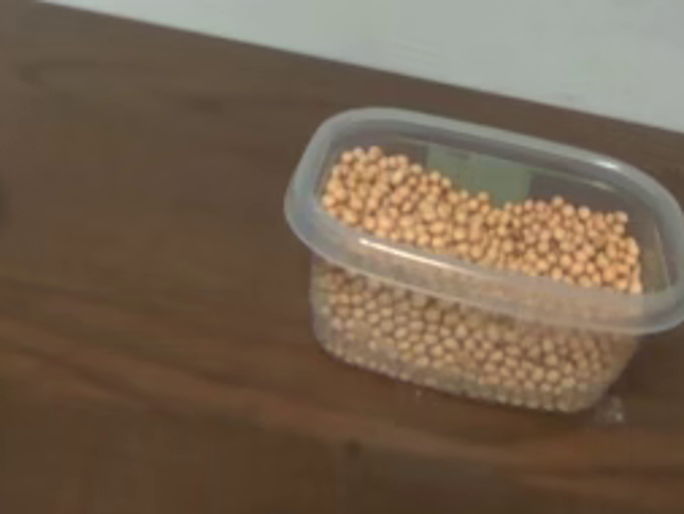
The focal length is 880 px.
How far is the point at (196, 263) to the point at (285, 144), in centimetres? roughly 12.7 cm
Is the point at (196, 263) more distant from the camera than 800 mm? no
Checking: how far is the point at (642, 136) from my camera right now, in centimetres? roughly 59.1 cm
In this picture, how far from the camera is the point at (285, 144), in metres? roughly 0.507 m
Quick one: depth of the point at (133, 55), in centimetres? roughly 57.1 cm
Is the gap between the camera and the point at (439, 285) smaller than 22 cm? no
